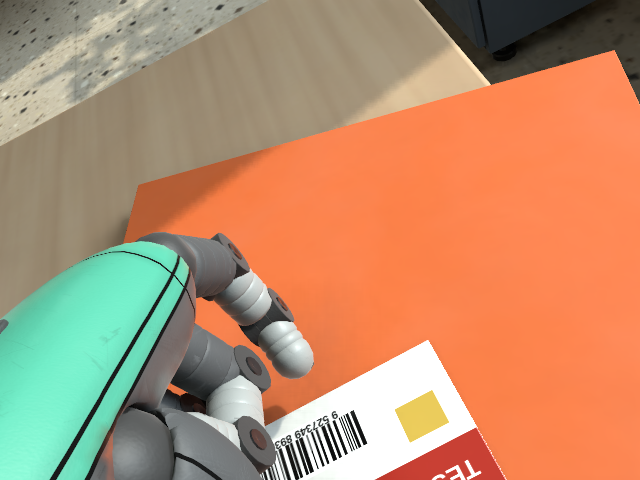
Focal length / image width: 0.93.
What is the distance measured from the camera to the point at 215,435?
10.2cm

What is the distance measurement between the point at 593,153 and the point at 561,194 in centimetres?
2.2

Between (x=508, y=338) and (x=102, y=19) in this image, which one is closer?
(x=508, y=338)

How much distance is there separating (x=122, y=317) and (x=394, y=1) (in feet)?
1.025

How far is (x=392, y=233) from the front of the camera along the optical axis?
0.793 ft

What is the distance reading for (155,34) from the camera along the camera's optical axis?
208.9 cm

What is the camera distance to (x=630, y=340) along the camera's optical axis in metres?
0.184

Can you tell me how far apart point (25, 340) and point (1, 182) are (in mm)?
367

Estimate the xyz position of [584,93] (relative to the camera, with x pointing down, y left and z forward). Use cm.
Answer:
(-6.0, -10.9, 24.6)

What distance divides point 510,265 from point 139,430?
0.155 m

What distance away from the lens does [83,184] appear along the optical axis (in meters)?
0.375

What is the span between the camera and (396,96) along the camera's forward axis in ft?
1.027

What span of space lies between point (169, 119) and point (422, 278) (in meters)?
0.225

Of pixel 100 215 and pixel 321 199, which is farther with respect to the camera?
pixel 100 215

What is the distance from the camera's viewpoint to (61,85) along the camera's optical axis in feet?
6.999

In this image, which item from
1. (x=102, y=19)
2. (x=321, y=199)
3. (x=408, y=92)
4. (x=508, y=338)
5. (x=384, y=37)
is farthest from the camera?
(x=102, y=19)

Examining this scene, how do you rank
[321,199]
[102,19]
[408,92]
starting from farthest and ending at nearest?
[102,19]
[408,92]
[321,199]

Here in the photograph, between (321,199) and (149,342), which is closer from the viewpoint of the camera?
(149,342)

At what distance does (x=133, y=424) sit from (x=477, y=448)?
121 mm

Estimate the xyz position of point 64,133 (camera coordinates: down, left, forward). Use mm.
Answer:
(-75, 179, 421)

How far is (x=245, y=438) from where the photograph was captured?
0.150m

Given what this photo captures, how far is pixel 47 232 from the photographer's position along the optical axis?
0.360m

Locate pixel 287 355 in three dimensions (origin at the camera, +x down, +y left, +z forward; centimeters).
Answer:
(3.7, 1.0, 19.1)
